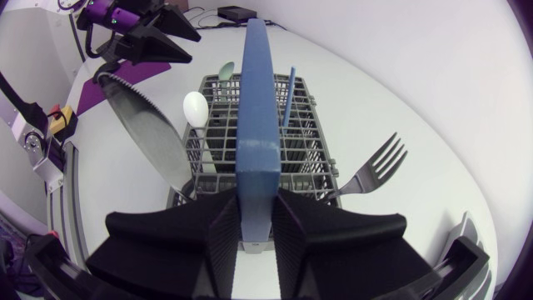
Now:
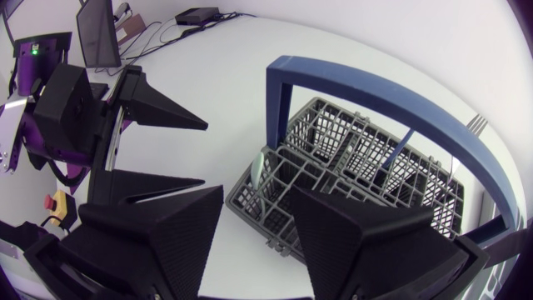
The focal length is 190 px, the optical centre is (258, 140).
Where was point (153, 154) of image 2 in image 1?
[161, 101]
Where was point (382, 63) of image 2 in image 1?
[379, 94]
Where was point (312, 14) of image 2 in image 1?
[333, 40]
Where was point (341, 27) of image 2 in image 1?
[354, 57]
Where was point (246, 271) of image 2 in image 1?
hidden
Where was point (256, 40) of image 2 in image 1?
[278, 47]
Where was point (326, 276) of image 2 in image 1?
on the gripper
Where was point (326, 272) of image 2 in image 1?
on the gripper
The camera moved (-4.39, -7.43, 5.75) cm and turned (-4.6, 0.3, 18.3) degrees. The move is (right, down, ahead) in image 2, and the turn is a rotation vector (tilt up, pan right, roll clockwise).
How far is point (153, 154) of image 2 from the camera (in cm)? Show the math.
Same point in image 1: (161, 101)
Lens distortion: too large to triangulate
Estimated depth ≈ 33.8 cm
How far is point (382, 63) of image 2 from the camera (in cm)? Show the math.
Same point in image 1: (379, 94)
Lens distortion: too large to triangulate
Estimated depth ≈ 41.1 cm
